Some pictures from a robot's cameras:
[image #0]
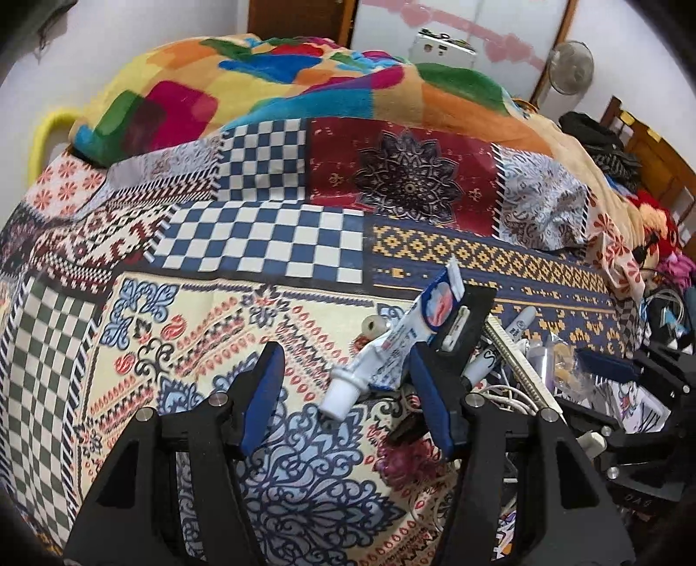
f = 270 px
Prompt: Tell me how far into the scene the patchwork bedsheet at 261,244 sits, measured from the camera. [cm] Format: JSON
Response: {"estimate_cm": 16.0}

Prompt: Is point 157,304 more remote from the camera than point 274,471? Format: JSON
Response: {"estimate": true}

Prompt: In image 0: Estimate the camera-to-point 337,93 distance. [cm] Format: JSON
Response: {"estimate_cm": 22.0}

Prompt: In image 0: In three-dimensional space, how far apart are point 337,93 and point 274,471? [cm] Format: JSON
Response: {"estimate_cm": 30.1}

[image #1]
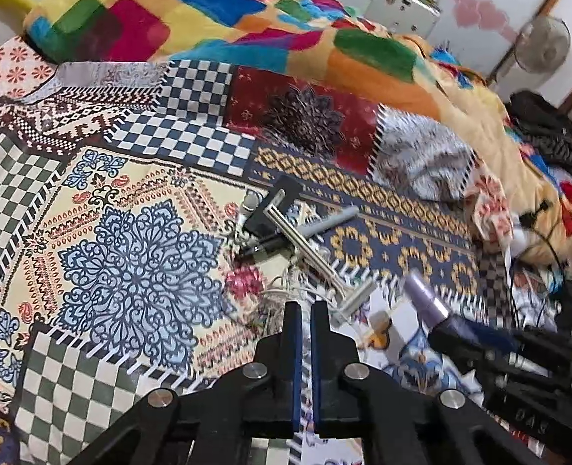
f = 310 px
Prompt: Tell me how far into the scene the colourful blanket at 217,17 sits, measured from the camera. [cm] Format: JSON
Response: {"estimate_cm": 42.8}

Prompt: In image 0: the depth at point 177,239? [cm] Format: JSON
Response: {"estimate_cm": 15.9}

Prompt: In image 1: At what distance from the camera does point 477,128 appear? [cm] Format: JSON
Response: {"estimate_cm": 42.9}

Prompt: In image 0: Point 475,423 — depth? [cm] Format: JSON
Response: {"estimate_cm": 6.4}

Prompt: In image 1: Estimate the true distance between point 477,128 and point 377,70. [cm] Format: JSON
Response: {"estimate_cm": 20.9}

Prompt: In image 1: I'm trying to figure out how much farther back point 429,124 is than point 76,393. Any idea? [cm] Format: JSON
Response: {"estimate_cm": 23.7}

